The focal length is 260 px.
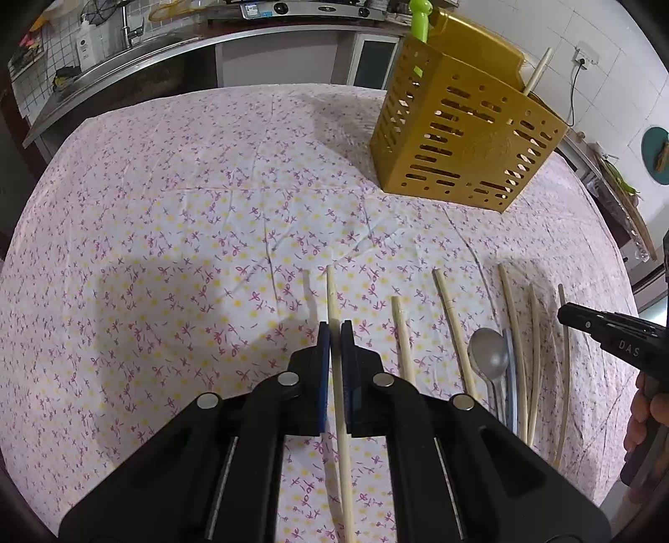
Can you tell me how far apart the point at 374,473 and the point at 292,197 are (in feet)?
0.65

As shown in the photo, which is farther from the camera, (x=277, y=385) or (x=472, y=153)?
(x=472, y=153)

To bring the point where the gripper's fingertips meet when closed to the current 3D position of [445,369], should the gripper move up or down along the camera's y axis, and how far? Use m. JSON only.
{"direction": "down", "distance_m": 0.034}

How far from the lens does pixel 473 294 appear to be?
182mm

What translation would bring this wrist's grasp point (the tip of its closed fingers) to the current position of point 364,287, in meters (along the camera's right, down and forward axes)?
(0.021, -0.021, 0.039)

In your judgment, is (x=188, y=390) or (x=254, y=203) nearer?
(x=188, y=390)

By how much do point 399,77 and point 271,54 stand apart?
2.723 feet

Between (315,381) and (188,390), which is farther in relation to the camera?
(188,390)

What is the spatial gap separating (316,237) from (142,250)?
129 mm

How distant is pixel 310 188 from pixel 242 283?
0.09m

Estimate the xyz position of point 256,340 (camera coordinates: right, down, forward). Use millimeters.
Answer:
(-44, 43, 140)

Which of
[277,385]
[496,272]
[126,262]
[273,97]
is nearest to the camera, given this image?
[277,385]

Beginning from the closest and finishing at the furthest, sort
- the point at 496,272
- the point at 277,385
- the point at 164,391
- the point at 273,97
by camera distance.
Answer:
the point at 277,385, the point at 164,391, the point at 496,272, the point at 273,97

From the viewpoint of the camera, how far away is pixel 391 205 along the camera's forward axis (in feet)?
0.68

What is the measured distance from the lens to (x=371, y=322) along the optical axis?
15.9 cm

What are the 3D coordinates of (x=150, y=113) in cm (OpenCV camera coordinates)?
(-23.9, -20.0, 22.9)

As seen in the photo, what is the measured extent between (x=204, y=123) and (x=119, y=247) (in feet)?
0.53

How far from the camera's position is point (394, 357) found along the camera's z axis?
0.495 feet

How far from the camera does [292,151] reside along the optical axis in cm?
21.5

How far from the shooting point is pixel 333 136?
0.24 metres

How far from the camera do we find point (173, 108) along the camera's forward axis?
237 millimetres

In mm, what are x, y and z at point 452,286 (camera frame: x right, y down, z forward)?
(90, 16, 181)

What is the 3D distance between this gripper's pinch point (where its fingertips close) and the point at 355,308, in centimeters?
3.5

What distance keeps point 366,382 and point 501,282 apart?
0.18m

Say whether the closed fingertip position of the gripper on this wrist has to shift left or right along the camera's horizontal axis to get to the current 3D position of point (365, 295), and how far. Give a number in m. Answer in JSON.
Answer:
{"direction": "right", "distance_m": 0.021}

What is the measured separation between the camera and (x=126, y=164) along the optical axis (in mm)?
181

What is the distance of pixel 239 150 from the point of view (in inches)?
8.14
